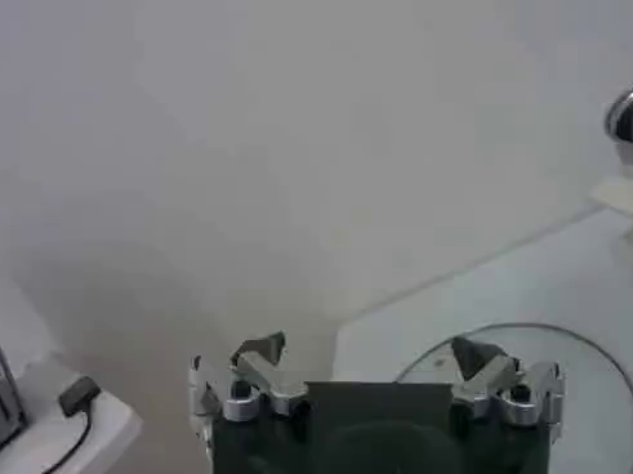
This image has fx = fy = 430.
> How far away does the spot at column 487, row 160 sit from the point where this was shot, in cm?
About 62.9 cm
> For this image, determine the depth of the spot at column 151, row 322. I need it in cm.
About 84.7 cm
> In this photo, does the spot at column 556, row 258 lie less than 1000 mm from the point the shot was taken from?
Yes
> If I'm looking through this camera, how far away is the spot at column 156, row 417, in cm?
About 95.7 cm
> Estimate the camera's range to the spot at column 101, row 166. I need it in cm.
About 72.7 cm
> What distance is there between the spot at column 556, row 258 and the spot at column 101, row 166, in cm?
About 73.1 cm
